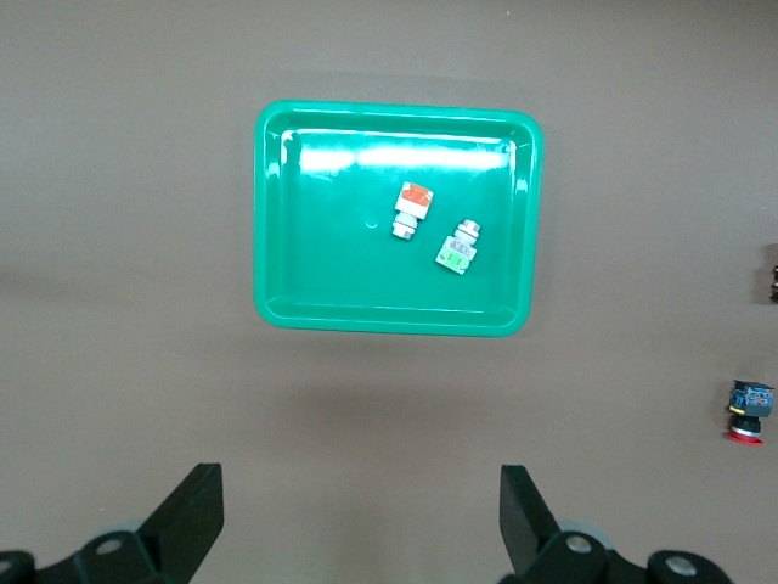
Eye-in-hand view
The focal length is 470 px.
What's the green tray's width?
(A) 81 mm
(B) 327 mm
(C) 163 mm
B
